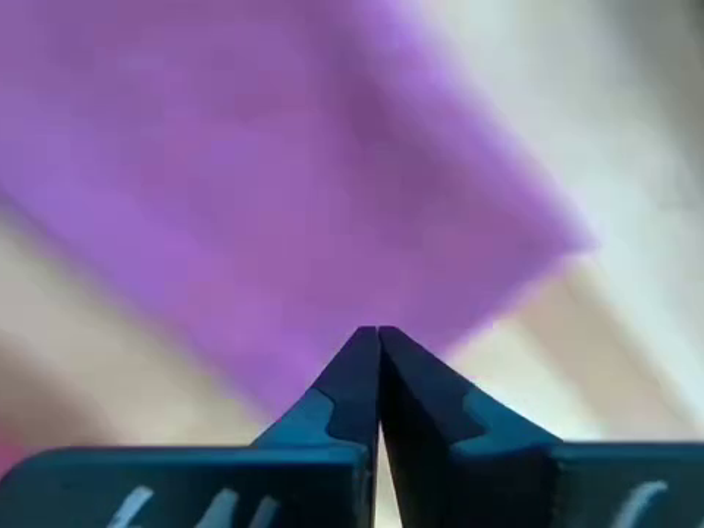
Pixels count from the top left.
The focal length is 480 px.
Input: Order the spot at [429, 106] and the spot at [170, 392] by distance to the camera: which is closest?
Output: spot at [429, 106]
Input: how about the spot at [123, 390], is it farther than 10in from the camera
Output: No
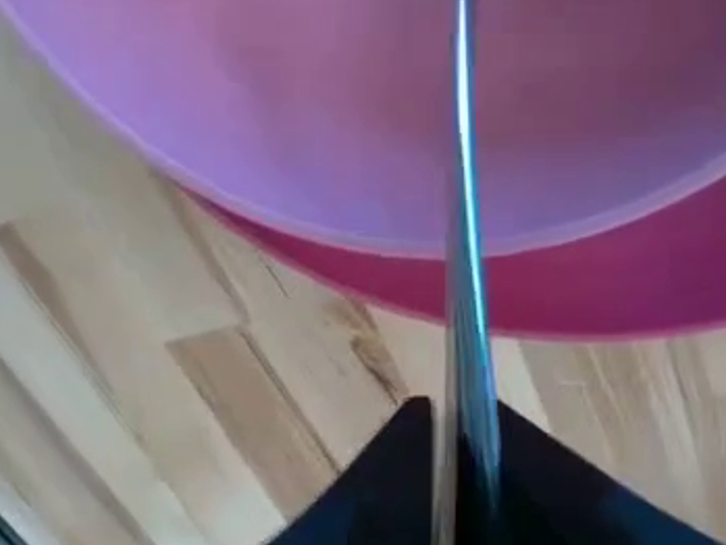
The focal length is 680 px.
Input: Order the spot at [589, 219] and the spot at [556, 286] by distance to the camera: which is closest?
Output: spot at [589, 219]
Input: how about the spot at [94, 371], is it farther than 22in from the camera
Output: No
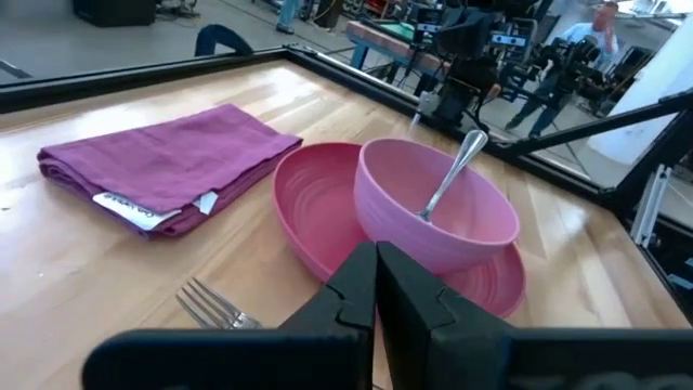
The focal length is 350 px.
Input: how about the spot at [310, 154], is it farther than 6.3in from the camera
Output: Yes
